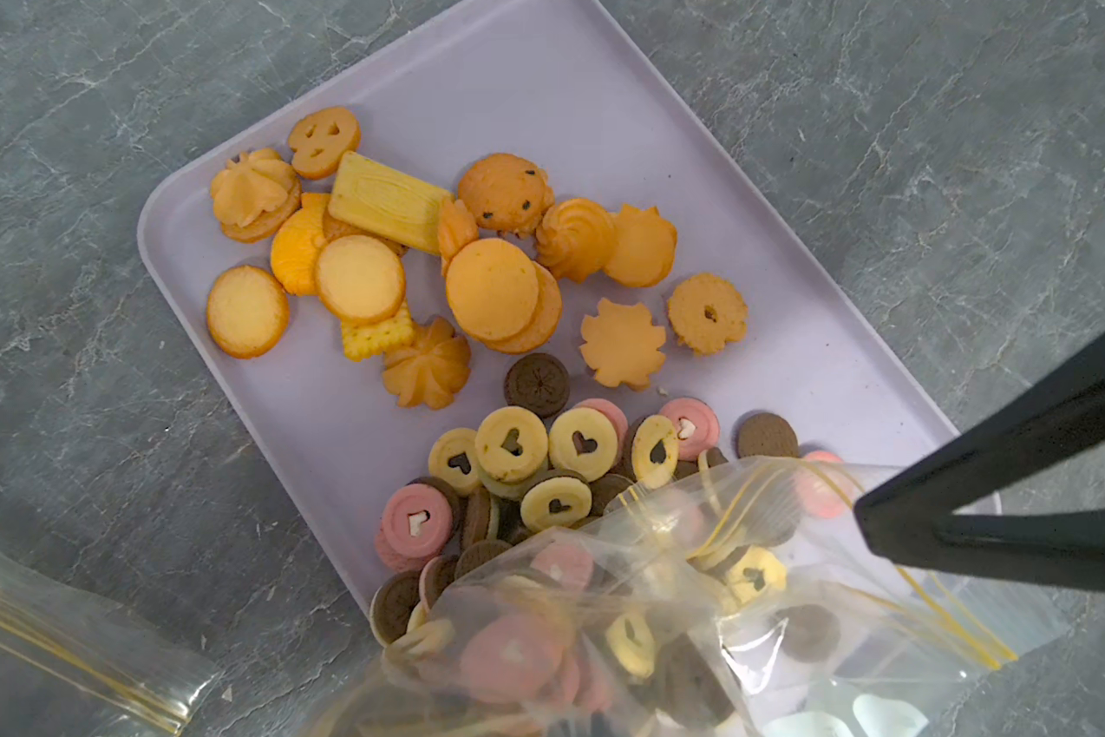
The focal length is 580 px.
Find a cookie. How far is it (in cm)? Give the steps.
Location: (519, 455)
Edges: (501, 408), (522, 482)
Size in the image = √((522 − 501)² + (482 − 408)²) = 77 px
True size ≈ 3.2 cm
Distance from the camera = focal length × true size / size in the image = 580 × 3.2 / 77 = 24.1 cm
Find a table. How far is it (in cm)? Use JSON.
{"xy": [12, 194], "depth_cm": 29.5}
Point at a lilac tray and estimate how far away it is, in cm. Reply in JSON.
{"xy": [554, 59], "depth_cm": 32.8}
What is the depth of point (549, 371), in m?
0.280
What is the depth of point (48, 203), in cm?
29.5
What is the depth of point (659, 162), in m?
0.318
